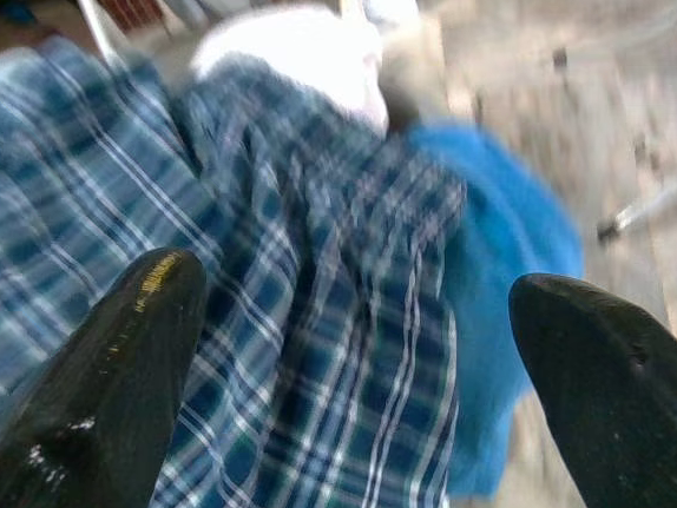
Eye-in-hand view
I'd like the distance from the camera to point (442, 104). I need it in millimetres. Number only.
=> 1147
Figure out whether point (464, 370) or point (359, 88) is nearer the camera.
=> point (464, 370)
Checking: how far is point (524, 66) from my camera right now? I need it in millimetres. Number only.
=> 1161
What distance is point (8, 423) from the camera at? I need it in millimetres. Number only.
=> 55
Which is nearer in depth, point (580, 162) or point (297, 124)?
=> point (297, 124)
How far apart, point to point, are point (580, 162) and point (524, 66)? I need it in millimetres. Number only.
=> 334
